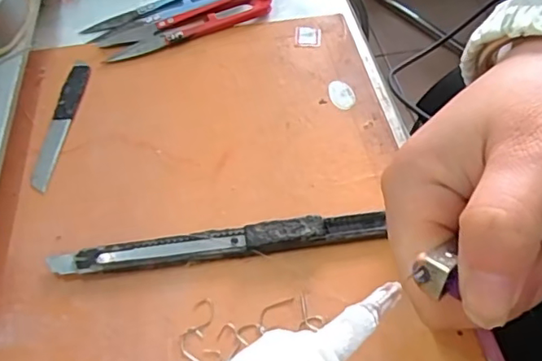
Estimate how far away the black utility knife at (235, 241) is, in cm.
22.2
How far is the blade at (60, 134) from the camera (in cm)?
27.0
